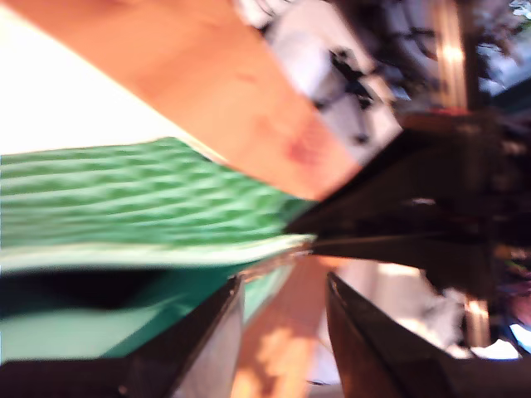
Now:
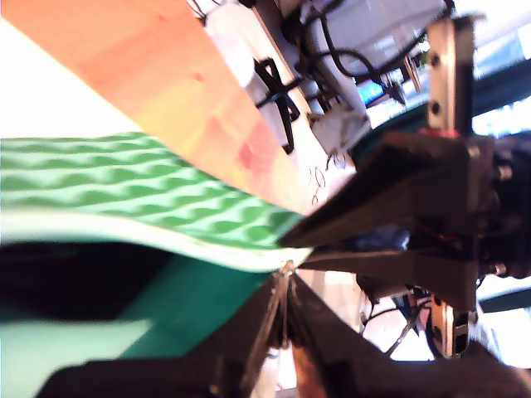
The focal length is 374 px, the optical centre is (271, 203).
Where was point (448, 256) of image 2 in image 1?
[444, 239]
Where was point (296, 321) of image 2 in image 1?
on the gripper
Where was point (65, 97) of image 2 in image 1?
[43, 103]
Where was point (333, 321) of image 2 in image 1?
on the gripper
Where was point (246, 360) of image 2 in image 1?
on the gripper
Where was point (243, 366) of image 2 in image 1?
on the gripper
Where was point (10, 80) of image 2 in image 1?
out of view
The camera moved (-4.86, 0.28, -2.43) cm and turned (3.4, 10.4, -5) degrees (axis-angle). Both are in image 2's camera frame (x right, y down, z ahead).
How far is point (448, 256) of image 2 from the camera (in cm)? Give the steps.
Same point in image 1: (444, 239)
Lens distortion: small
Corrected for the turn = (444, 239) rotated by (-3.4, -10.4, 5) degrees = (364, 270)
Parallax in x = 364 − 448 = -84 px
Pixels from centre = 364 − 271 = 93 px
Depth = (focal length × move right − pixels from centre × move ahead) ÷ parallax = (374 × (-4.86) − 93 × (-2.43)) ÷ (-84) = (-1817.64 − (-225.99)) ÷ (-84) = -1591.65 ÷ (-84) = 18.9 cm
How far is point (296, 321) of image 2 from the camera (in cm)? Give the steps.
Same point in image 1: it moves with the camera, so can't triangulate
Estimated depth ≈ 10.4 cm
